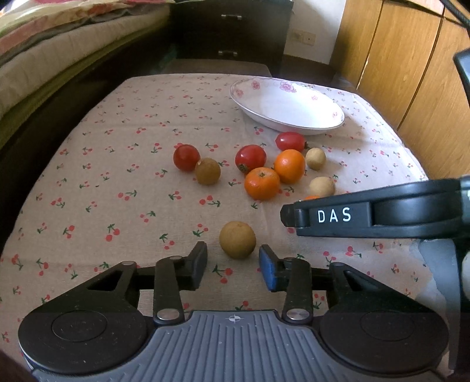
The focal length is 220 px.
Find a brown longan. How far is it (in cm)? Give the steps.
Pixel: (237, 239)
Edge pixels: (218, 240), (256, 240)
Size in pixels = 256 - 218 = 38 px
True size: about 2.8 cm
Depth = focal length * true size / size in pixels = 220 * 2.8 / 38 = 16.2 cm
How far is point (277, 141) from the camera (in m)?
0.265
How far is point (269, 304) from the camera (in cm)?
14.9
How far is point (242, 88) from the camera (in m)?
0.339
